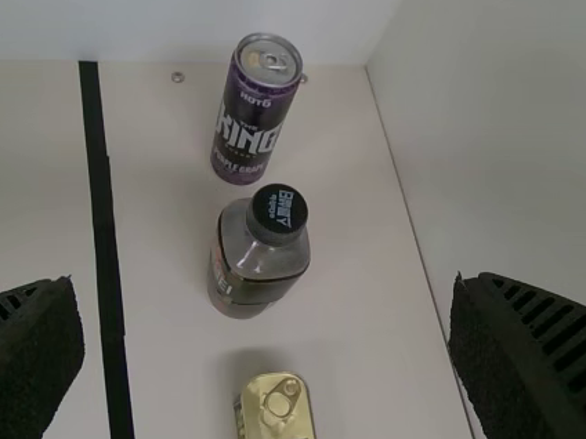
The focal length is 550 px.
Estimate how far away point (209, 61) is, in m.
0.592
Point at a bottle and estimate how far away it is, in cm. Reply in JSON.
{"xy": [259, 257], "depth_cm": 38.0}
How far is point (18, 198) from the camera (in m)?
0.483
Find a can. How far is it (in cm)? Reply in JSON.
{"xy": [266, 64], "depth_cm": 42.2}
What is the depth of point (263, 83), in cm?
41.6
